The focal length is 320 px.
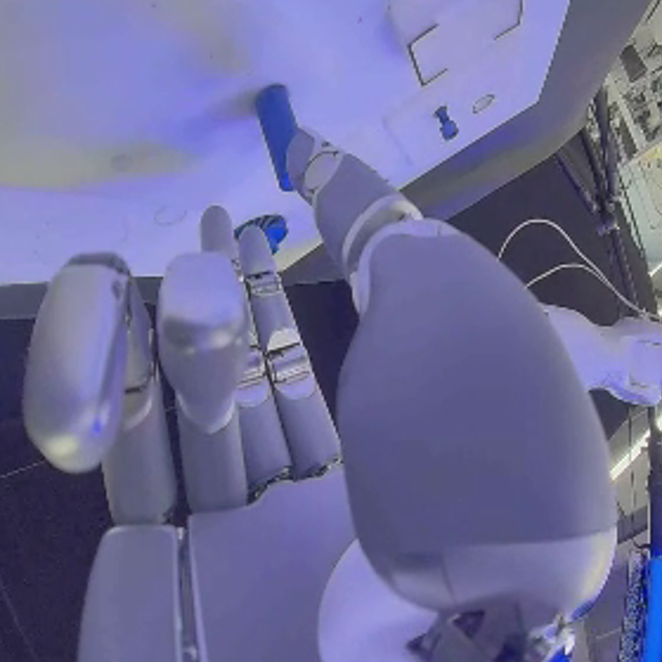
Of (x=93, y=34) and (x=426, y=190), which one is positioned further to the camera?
(x=426, y=190)

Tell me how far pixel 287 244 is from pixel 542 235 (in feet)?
2.096

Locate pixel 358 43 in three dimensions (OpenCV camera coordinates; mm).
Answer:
(12, -116, 134)

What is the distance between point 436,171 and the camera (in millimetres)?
368

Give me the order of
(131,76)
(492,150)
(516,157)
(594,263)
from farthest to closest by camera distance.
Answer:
(594,263) → (516,157) → (492,150) → (131,76)

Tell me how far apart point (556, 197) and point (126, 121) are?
33.35 inches

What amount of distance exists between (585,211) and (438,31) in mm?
762

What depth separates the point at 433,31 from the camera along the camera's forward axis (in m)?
0.118

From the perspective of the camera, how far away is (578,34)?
0.177 m

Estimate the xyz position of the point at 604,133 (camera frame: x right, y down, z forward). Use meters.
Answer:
(0.614, -0.340, 0.491)

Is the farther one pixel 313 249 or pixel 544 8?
pixel 313 249

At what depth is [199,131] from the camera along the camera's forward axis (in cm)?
14.4

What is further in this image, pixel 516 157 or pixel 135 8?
pixel 516 157

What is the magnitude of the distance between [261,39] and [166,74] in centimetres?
4.2

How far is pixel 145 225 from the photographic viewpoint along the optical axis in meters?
0.197

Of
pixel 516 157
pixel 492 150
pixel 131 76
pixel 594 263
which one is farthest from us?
pixel 594 263

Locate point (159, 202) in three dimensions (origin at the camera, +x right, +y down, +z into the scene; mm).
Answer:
(-112, -64, 183)

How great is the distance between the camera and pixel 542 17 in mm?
149

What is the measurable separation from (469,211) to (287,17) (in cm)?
72.0

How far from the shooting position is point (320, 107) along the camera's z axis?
170 millimetres

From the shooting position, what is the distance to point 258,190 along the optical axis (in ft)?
0.757

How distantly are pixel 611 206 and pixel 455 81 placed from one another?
69.9 cm

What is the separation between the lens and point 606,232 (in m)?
0.578
